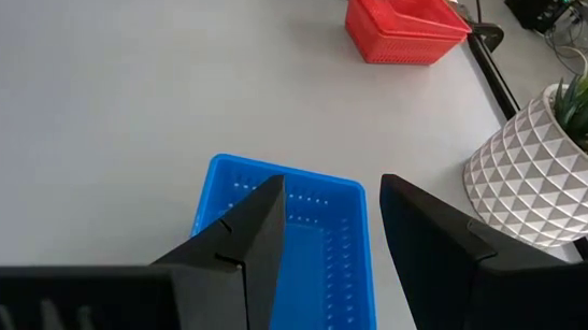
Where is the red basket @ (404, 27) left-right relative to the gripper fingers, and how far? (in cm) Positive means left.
-11.2
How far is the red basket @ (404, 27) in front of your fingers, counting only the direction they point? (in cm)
37.3
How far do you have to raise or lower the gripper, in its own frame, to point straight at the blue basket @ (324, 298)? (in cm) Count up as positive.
-14.5
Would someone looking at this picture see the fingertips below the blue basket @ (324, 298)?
No
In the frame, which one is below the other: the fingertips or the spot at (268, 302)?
The spot at (268, 302)
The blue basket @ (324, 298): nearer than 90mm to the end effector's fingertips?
No
